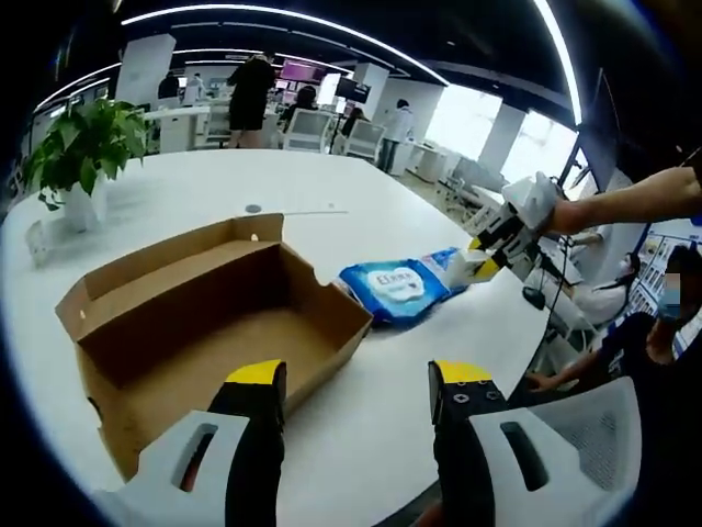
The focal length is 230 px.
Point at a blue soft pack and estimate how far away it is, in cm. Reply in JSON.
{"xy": [398, 291], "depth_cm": 36.0}
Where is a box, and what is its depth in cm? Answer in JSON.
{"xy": [217, 299], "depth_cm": 23.4}
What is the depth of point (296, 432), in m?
0.188
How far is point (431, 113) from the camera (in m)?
4.861
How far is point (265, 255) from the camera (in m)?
0.270
